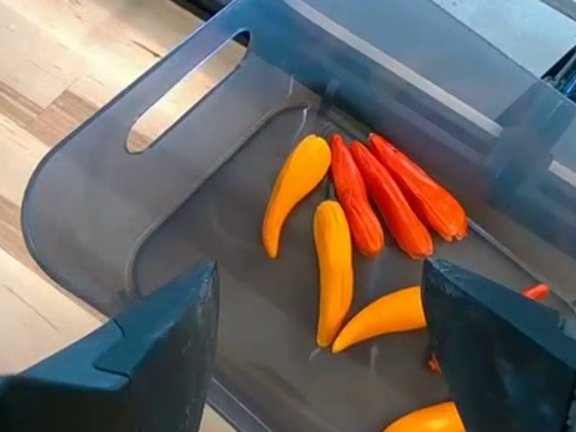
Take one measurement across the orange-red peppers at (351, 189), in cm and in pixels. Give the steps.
True size ≈ 5.8 cm
Edges: (332, 135), (374, 254)
Size in pixels = √((374 − 332)² + (254 − 135)²) = 126 px
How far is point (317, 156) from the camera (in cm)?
21.0
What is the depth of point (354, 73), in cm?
20.6
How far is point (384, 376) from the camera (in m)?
0.191
